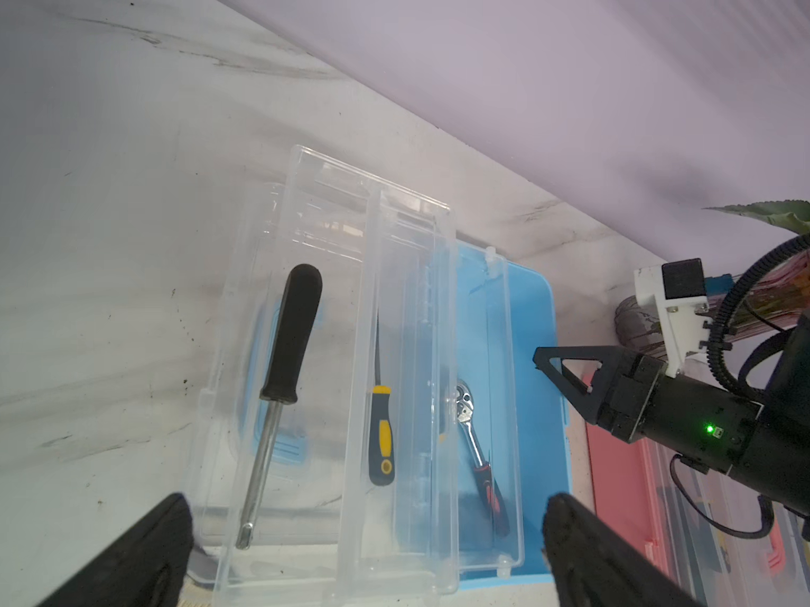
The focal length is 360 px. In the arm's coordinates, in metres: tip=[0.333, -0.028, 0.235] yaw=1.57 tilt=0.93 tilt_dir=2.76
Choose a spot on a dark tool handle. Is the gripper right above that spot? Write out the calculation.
Dark tool handle: pixel (489, 492)
Where the gripper would land: (250, 476)
Gap right in the picture: about 0.240 m
Gap up in the picture: about -0.019 m
Picture right, in the arm's axes = (cos(yaw), sin(yaw)) = (cos(1.57), sin(1.57)) = (0.001, 1.000)
Picture up, in the arm's axes = (-sin(yaw), cos(yaw)) = (-1.000, 0.001)
Move = gap right * picture right + gap up * picture up = 0.240 * (0.001, 1.000) + (-0.019) * (-1.000, 0.001) = (0.019, 0.240) m
Target = tip + move = (0.333, -0.028) + (0.019, 0.240) = (0.352, 0.212) m
Length of the move = sqrt(0.019^2 + 0.240^2) = 0.241 m
Lined up (within 0.02 m)? 0.241 >= 0.02, so no
